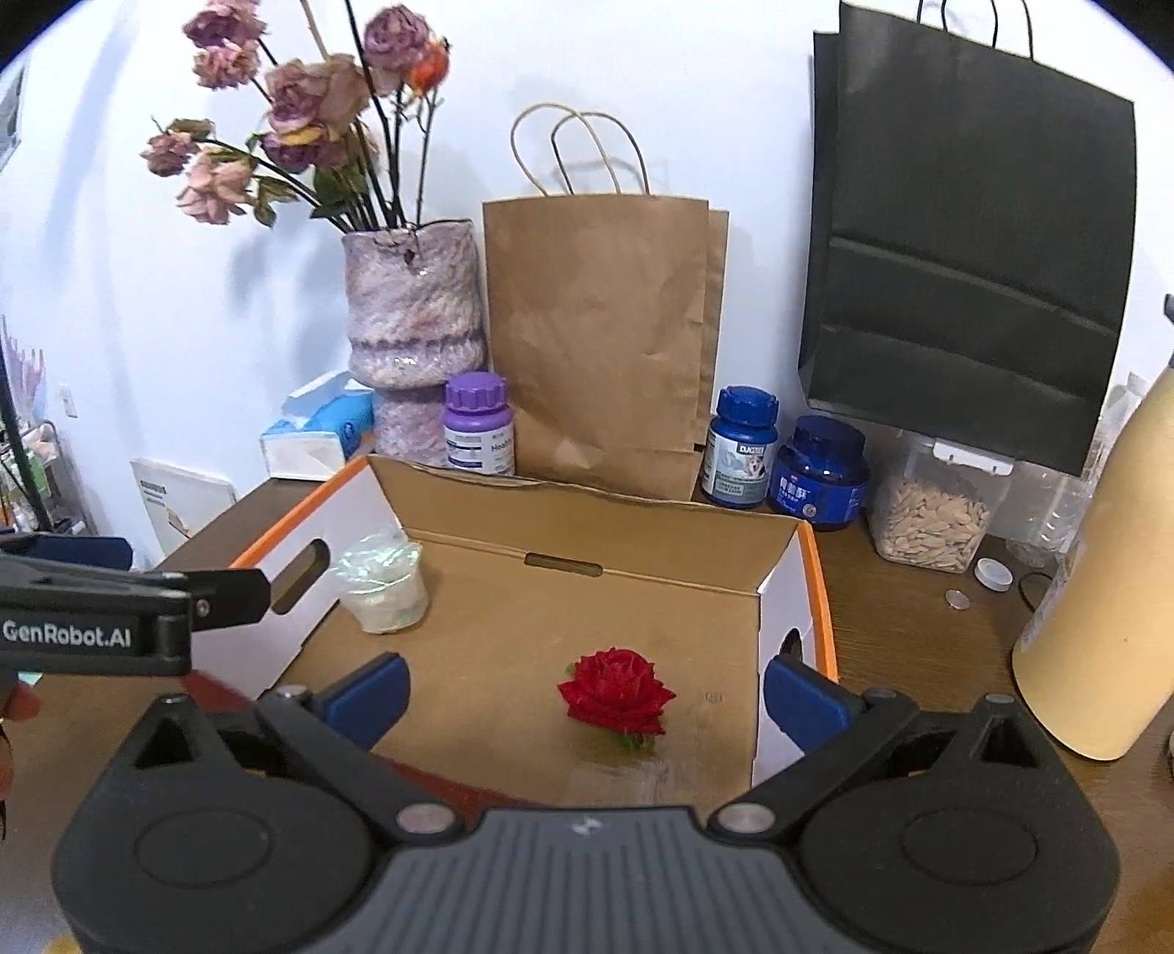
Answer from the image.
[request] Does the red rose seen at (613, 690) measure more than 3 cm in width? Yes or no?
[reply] yes
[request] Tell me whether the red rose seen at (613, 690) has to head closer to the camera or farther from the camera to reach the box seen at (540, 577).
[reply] farther
